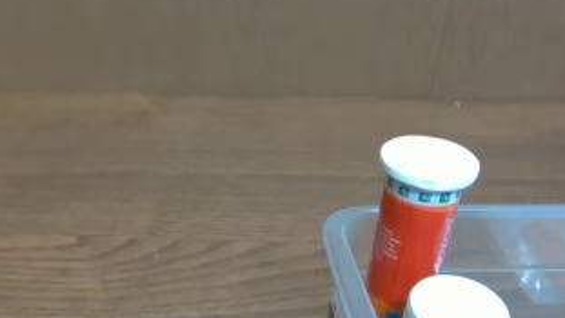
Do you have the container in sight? yes
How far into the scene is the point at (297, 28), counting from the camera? around 597 mm
